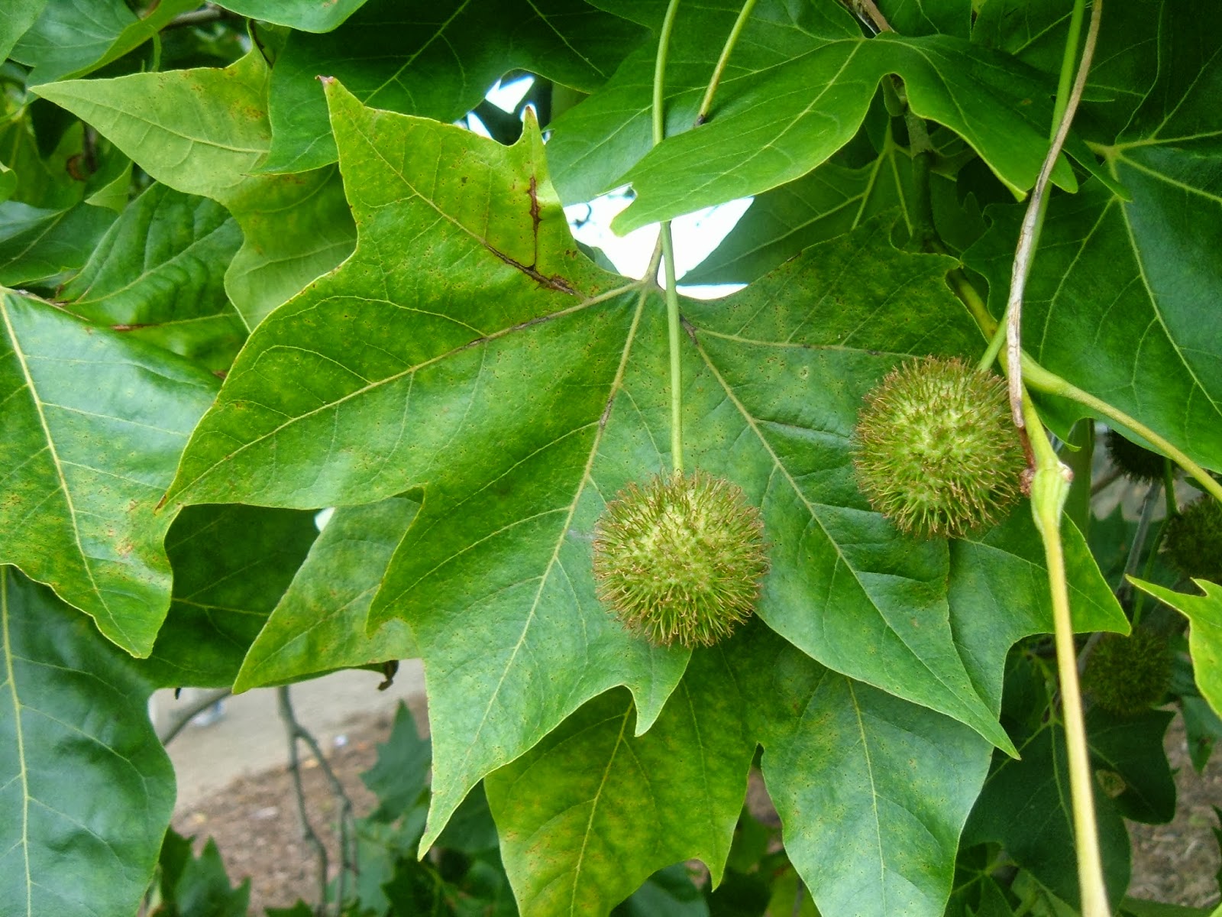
The spiky seed ball located at (x=939, y=448) is roughly 0.030 meters across.
The spiky fruit cluster located at (x=680, y=559) is roughly 0.030 meters across.
The Euclidean distance from the spiky seed ball located at (x=939, y=448) to the green stem located at (x=675, y=352) measures 0.050 meters.
The scene depth at the spiky seed ball located at (x=939, y=448) is 0.261 meters.
Comparing how far the spiky fruit cluster located at (x=680, y=559) and the lobed leaf located at (x=223, y=166) are from the camera, the farther is the lobed leaf.
